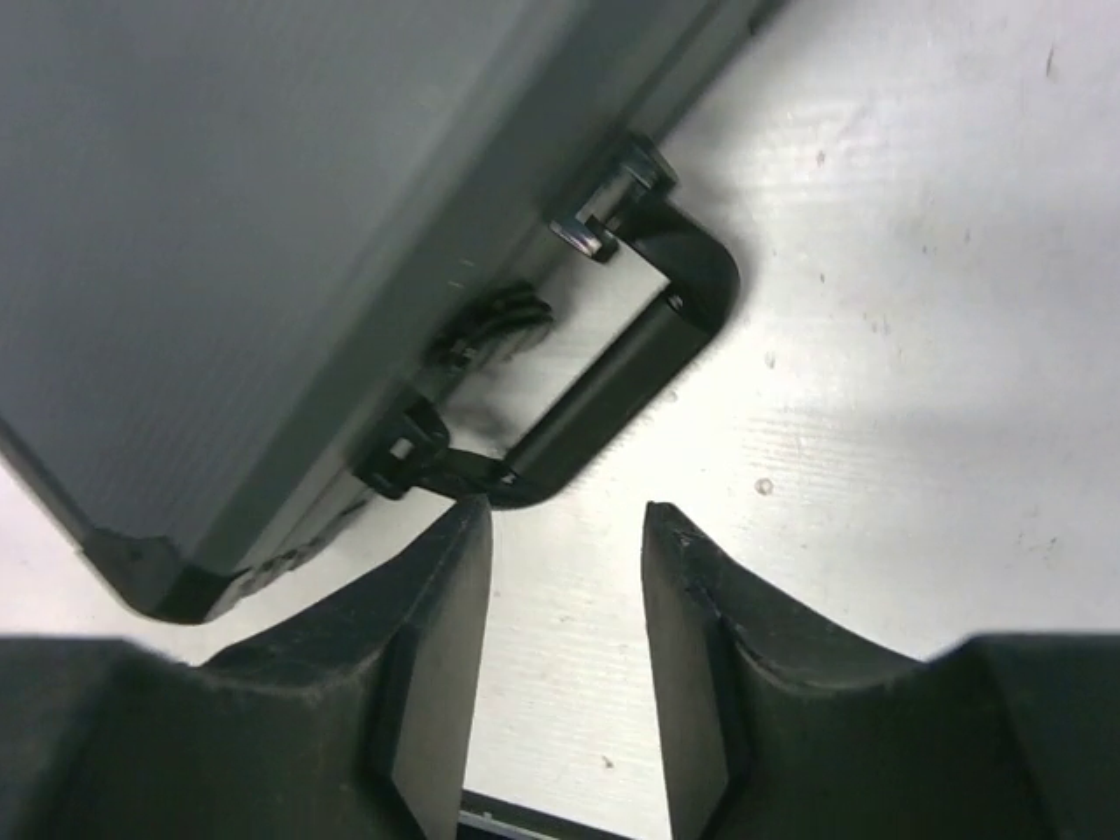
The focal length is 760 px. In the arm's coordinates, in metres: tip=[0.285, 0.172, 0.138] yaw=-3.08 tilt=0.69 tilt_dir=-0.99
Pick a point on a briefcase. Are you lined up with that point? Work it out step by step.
Briefcase: at (221, 210)
Going straight down, the gripper lands at: (715, 368)
Gap right in the image ≈ -0.123 m
Gap up in the image ≈ 0.056 m
Image right, in the arm's axes = (cos(yaw), sin(yaw)) = (cos(-3.08), sin(-3.08)) = (-0.998, -0.062)
Image up, in the arm's axes = (-sin(yaw), cos(yaw)) = (0.062, -0.998)
Move = gap right × image right + gap up × image up = -0.123 × (-0.998, -0.062) + 0.056 × (0.062, -0.998) = (0.126, -0.048) m
Goal = tip + move = (0.285, 0.172) + (0.126, -0.048) = (0.411, 0.124) m
Distance to move = √(0.126² + (-0.048)²) = 0.135 m
Lined up (within 0.02 m)? 0.135 ≥ 0.02, so no
